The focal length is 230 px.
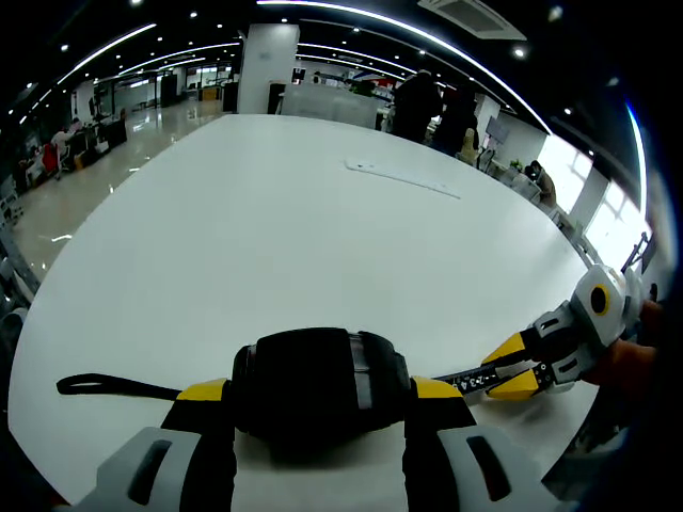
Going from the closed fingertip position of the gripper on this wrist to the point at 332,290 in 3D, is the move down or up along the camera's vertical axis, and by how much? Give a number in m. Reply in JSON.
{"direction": "up", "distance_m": 0.040}

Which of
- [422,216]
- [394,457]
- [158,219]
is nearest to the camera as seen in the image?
[394,457]

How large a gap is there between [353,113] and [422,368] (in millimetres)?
1113

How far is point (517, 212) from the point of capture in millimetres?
608

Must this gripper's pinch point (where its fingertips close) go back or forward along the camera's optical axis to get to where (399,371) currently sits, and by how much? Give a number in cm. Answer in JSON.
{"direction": "back", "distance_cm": 2.8}

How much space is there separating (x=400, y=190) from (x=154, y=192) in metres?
0.434

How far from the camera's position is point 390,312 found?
201mm

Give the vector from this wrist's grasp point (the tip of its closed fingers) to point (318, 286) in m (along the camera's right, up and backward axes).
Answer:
(-0.015, 0.044, -0.089)

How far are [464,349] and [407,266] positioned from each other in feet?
0.374

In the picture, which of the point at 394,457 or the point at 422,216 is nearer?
the point at 394,457

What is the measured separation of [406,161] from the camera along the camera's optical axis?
0.566 metres

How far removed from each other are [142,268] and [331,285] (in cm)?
19.6

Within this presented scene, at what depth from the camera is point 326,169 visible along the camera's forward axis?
0.395 metres

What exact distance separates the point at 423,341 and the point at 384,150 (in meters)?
0.589

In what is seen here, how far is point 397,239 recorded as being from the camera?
11.09 inches

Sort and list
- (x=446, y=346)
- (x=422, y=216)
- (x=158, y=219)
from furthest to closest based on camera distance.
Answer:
1. (x=422, y=216)
2. (x=158, y=219)
3. (x=446, y=346)

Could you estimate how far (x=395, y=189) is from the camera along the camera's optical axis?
39.5cm

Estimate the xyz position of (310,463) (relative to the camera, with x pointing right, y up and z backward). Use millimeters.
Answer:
(-13, -123, -105)

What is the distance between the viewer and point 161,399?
0.106 meters

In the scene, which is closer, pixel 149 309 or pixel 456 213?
pixel 149 309

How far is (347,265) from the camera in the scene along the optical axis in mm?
230

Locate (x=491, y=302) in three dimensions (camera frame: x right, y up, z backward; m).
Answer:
(0.210, -0.042, -0.240)

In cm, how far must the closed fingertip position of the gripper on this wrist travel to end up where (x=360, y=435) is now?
5.7

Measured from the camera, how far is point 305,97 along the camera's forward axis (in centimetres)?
83.9

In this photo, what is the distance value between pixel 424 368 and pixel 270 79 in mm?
5838

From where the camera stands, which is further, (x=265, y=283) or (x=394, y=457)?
(x=265, y=283)

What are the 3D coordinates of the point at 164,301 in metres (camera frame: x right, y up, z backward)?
(-0.144, -0.027, -0.158)
